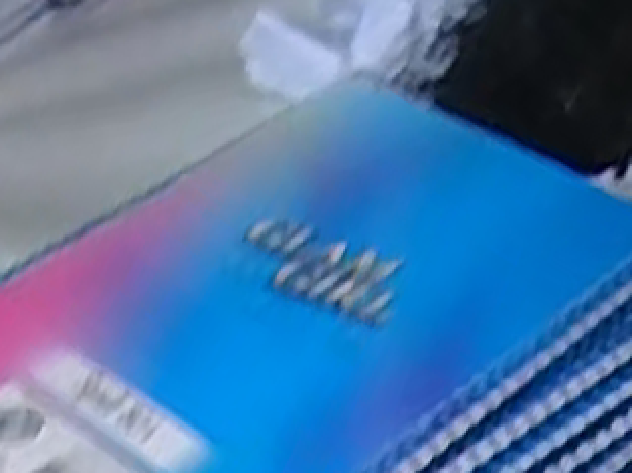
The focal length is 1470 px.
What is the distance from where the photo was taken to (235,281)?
16.58 inches

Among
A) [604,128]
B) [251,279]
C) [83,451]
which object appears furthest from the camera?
[604,128]

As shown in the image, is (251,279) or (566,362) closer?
(566,362)

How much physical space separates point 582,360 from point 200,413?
10.0cm

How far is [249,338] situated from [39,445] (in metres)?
0.061

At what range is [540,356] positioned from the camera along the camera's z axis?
0.374m

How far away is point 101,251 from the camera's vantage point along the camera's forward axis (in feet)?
1.459

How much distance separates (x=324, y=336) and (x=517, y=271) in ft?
0.182

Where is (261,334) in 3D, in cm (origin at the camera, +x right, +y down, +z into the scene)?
(-1.5, 2.7, 40.2)

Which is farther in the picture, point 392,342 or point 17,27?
point 17,27

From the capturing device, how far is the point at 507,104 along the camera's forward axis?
0.588 metres

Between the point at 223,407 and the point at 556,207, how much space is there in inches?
4.45

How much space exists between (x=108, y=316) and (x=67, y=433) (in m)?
0.044

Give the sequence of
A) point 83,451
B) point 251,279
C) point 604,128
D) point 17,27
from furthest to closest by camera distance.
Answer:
point 17,27 → point 604,128 → point 251,279 → point 83,451

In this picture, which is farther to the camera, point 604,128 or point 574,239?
point 604,128

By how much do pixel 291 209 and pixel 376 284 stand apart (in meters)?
0.047

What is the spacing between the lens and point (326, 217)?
1.431 ft

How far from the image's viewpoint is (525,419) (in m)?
0.376

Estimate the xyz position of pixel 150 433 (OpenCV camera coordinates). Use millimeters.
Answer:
(-41, 49, 374)

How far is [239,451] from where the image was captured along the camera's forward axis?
365 mm

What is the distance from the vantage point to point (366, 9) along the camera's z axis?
63.2cm

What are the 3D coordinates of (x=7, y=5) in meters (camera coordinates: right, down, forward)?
(-0.160, -0.120, 0.811)

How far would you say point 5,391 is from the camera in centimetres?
39.9
